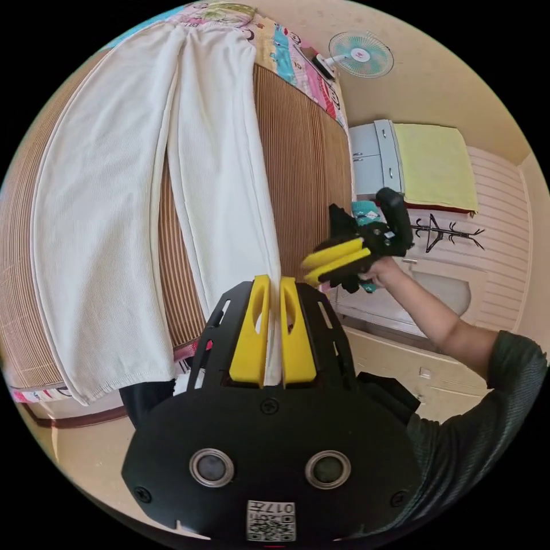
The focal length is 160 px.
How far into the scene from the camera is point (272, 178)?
33.0 centimetres

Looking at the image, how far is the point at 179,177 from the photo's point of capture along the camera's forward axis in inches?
7.45

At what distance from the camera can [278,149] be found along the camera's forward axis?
0.321m

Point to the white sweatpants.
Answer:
(109, 206)
